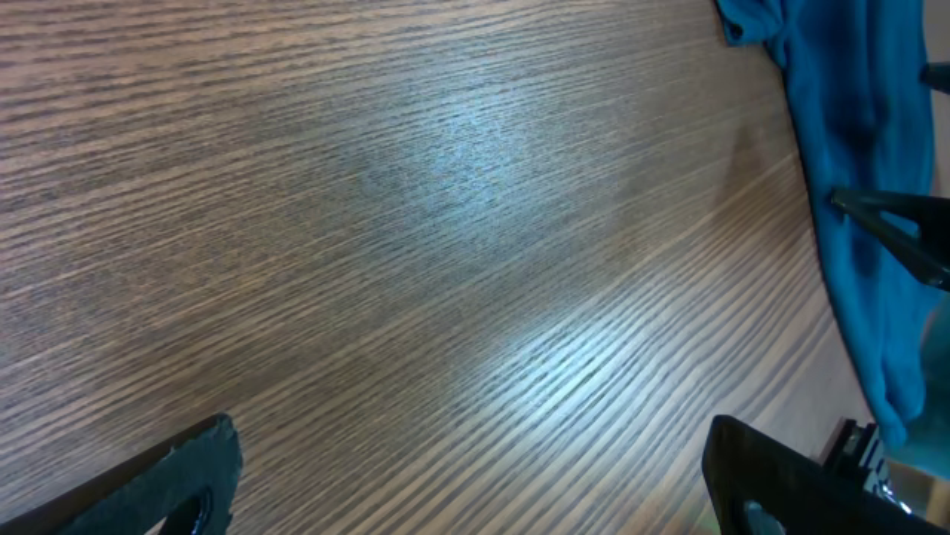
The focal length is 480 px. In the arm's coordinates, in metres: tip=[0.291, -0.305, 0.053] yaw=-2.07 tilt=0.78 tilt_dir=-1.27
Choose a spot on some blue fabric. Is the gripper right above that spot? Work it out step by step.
Blue fabric: pixel (842, 45)
Going straight down, the gripper lands at: (351, 387)
Gap right in the image: about 0.327 m
Gap up in the image: about 0.205 m
Image right, in the arm's axes = (cos(yaw), sin(yaw)) = (cos(-2.07), sin(-2.07)) = (-0.479, -0.878)
Image up, in the arm's axes = (-sin(yaw), cos(yaw)) = (0.878, -0.479)
Move = gap right * image right + gap up * image up = 0.327 * (-0.479, -0.878) + 0.205 * (0.878, -0.479) = (0.023, -0.385) m
Goal = tip + move = (0.291, -0.305) + (0.023, -0.385) = (0.314, -0.690) m
Length of the move = sqrt(0.023^2 + (-0.385)^2) = 0.386 m
Lined up (within 0.02 m)? 0.386 >= 0.02, so no
